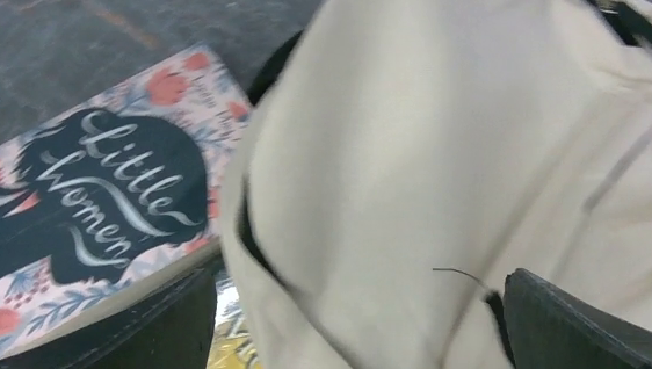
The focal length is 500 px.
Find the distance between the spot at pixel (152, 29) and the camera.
approx. 0.374 meters
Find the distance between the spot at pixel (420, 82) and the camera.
approx. 0.243 meters
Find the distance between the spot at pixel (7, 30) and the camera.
approx. 0.378 meters
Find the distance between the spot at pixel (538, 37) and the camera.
approx. 0.312 meters
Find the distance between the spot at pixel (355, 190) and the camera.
approx. 0.250 meters
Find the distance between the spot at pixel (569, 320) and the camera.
approx. 0.097 meters
